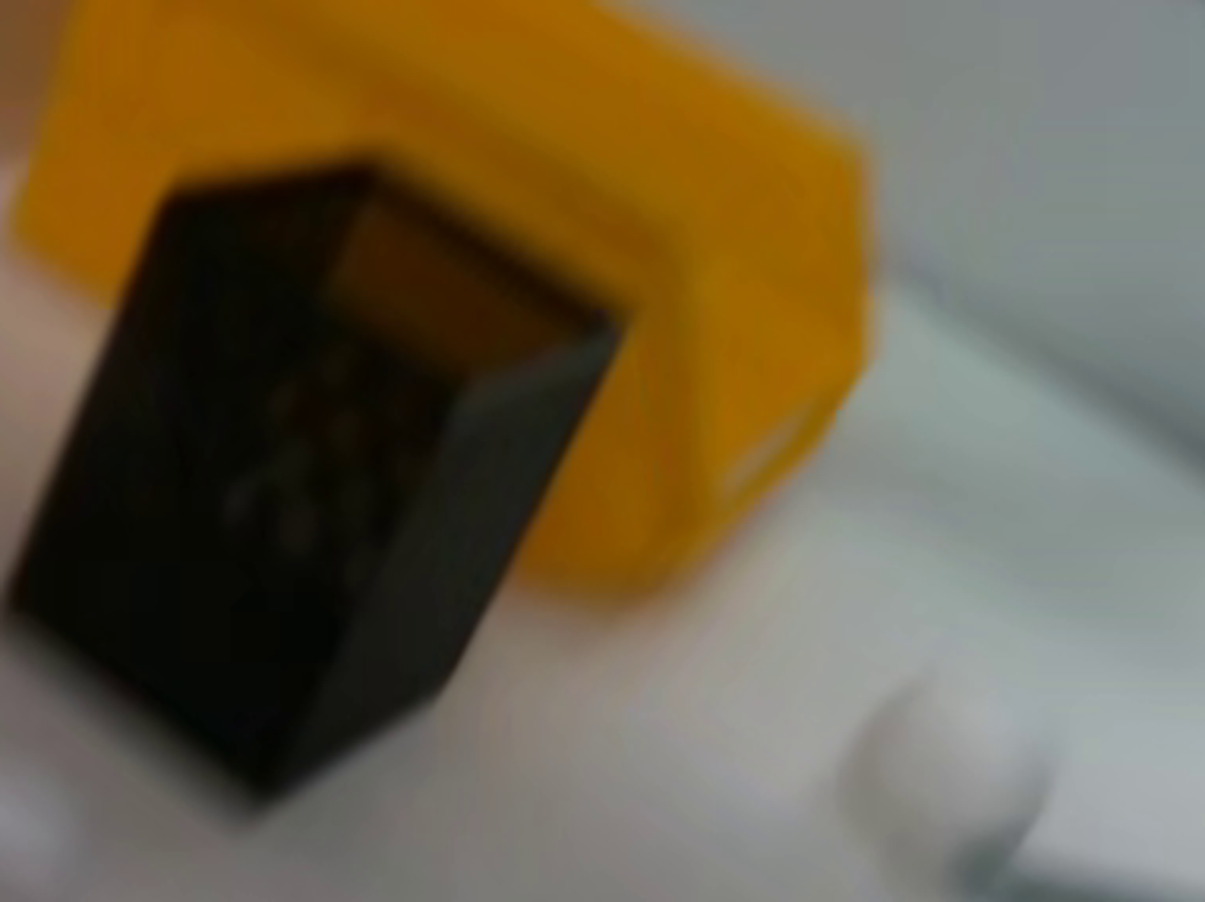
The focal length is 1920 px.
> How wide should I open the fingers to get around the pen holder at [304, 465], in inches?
Something like 3.8 inches.
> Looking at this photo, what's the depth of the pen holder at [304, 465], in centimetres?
The depth is 35.9 centimetres.
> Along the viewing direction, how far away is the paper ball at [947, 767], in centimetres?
Estimated at 46.2 centimetres.
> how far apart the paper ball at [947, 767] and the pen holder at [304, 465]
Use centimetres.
I get 18.3 centimetres.
